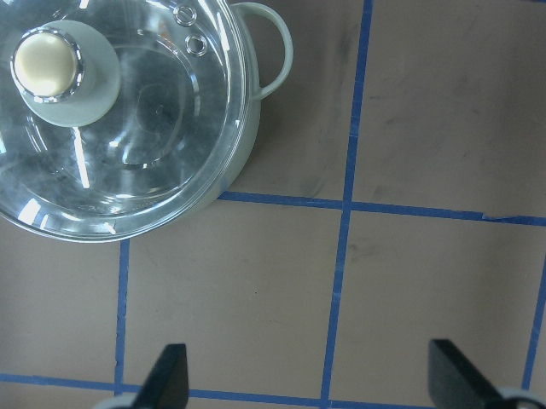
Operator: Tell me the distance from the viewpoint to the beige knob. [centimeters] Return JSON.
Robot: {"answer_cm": 23.1}
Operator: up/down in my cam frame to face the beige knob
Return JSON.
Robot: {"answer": "up"}
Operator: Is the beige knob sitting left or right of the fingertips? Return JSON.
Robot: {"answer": "left"}
